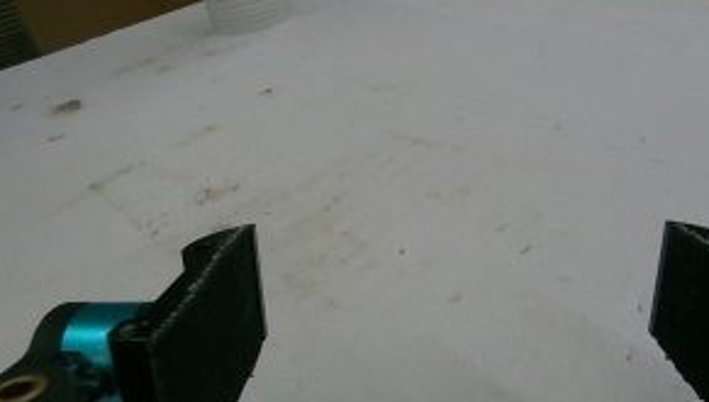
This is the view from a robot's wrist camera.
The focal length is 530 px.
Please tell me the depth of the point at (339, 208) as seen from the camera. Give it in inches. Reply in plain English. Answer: From where the picture was taken, the point at (339, 208) is about 8.9 inches away.
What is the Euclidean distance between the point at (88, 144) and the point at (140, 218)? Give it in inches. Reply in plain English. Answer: The straight-line distance between the point at (88, 144) and the point at (140, 218) is 4.3 inches.
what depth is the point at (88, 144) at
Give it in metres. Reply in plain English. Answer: The point at (88, 144) has a depth from the camera of 0.332 metres.
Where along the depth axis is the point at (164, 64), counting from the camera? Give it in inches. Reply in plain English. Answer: The z-distance from the camera to the point at (164, 64) is 17.1 inches.
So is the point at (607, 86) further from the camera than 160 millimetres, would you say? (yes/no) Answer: yes
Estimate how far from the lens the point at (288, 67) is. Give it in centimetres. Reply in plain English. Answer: The point at (288, 67) appears at a camera distance of 37.7 centimetres.
